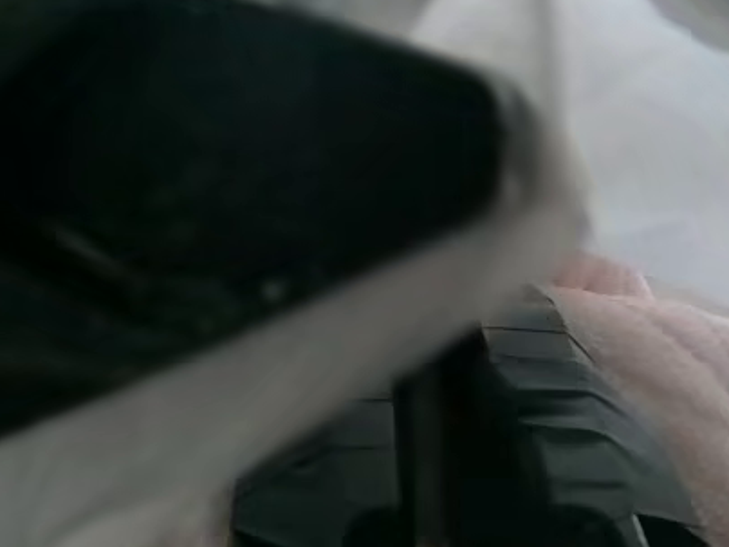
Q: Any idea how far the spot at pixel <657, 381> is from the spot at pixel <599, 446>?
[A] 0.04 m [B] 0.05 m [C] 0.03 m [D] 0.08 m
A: [C]
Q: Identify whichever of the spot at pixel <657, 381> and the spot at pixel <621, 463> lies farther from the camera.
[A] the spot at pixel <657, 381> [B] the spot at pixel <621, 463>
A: [A]
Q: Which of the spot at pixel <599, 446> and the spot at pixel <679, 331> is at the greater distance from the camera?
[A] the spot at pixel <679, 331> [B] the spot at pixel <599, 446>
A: [A]
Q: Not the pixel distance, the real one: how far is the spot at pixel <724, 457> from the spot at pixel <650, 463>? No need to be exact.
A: 0.02 m
